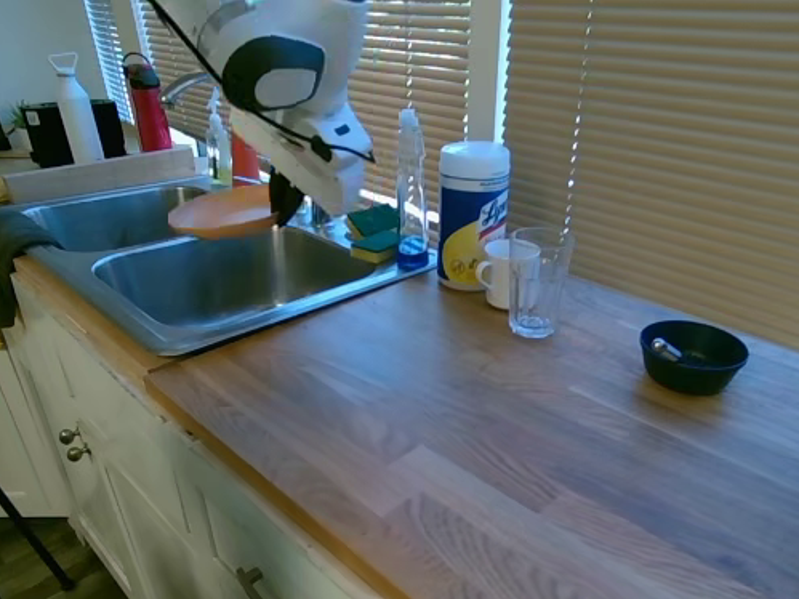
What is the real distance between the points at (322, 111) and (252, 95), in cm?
11.1
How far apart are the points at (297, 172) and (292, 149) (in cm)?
2.7
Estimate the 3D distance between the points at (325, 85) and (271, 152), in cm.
14.9
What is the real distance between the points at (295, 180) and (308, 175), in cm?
2.7
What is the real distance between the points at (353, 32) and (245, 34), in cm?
11.6
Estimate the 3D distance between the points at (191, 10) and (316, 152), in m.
0.184
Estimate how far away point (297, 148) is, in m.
0.771
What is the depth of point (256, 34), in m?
0.583
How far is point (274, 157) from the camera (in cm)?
80.0
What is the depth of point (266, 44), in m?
0.587
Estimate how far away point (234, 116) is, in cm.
80.3
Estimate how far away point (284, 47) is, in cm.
59.7
